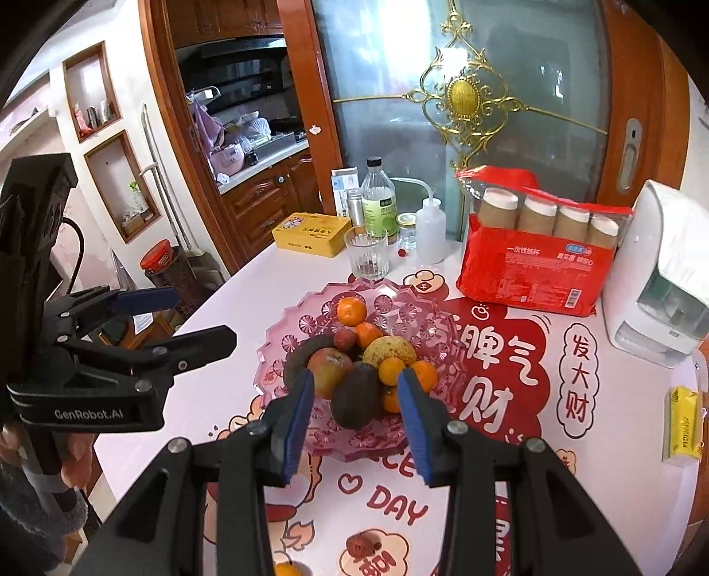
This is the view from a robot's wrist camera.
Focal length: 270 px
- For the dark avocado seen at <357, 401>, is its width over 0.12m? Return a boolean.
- false
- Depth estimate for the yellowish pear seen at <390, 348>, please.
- 0.338m
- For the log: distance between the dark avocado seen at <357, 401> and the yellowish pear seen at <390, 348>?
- 0.081m
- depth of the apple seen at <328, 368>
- 0.331m
